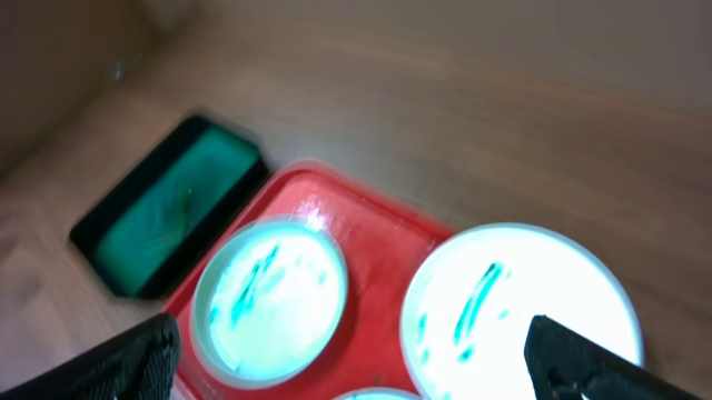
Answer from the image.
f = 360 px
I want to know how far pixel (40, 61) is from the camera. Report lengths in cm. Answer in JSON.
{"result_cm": 67.3}
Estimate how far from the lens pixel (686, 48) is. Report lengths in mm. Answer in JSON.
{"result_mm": 358}
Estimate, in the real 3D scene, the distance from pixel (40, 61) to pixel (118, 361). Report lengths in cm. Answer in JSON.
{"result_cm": 86.1}
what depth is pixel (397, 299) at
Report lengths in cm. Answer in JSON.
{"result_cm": 37.9}
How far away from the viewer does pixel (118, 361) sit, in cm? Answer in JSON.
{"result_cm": 7.0}
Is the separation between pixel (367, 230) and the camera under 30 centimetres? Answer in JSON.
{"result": false}
